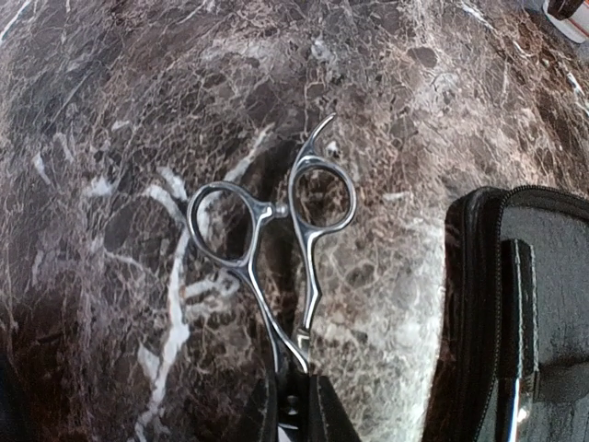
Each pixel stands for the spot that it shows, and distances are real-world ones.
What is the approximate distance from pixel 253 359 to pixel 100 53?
17.4 centimetres

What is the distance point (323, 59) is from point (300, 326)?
11.8 cm

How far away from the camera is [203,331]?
105mm

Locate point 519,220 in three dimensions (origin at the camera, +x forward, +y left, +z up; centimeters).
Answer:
(10.9, -9.8, 0.1)

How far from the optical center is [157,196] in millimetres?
118

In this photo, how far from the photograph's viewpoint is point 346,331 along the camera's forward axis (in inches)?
4.15

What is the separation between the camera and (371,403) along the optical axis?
3.87 inches

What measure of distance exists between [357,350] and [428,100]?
11.4 centimetres

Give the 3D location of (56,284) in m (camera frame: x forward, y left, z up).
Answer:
(0.107, 0.097, -0.027)

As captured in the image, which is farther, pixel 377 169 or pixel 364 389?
pixel 377 169

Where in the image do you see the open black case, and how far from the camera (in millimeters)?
(552, 276), 104 millimeters

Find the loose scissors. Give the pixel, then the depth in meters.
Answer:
[276, 239], 0.114 meters

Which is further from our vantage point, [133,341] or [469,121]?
[469,121]

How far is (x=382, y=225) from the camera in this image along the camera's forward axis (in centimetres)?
11.6

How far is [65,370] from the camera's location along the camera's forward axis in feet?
0.322

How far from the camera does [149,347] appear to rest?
0.337 feet

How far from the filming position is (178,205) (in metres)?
0.117

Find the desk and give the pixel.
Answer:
(110,138)

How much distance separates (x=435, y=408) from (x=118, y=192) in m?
0.153
